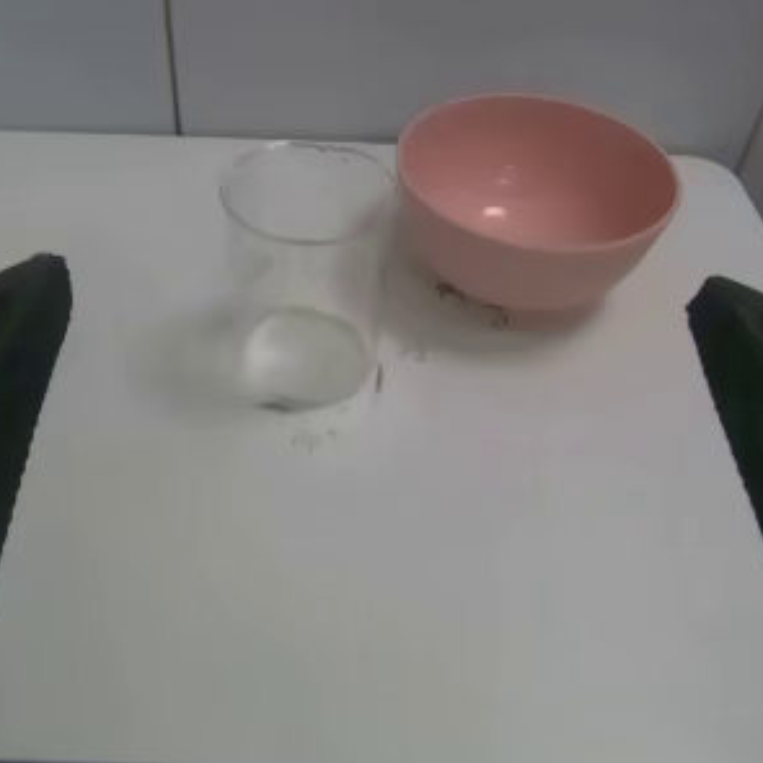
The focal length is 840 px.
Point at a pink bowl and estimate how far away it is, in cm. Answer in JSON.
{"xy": [536, 182], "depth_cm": 50.5}
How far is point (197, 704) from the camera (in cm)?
31.0
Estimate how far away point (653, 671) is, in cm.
32.4
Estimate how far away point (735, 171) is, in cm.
60.4
